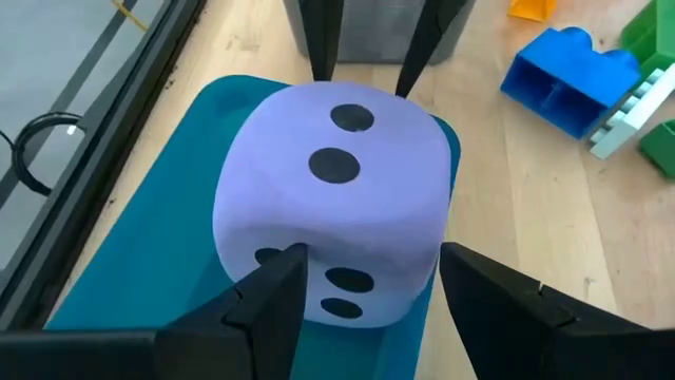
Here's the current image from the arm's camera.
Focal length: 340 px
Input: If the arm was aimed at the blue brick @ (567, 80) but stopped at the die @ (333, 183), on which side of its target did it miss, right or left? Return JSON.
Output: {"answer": "left"}
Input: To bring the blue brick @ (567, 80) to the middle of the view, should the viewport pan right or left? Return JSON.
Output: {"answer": "right"}
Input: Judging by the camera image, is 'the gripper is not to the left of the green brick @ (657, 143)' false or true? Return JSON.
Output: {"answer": "false"}
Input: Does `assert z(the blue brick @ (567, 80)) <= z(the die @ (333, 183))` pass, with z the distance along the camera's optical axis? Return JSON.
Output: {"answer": "no"}
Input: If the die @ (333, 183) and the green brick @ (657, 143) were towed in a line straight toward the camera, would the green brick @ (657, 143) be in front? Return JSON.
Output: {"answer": "no"}
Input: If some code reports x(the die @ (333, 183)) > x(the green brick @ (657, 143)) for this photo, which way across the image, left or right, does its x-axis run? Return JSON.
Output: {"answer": "left"}
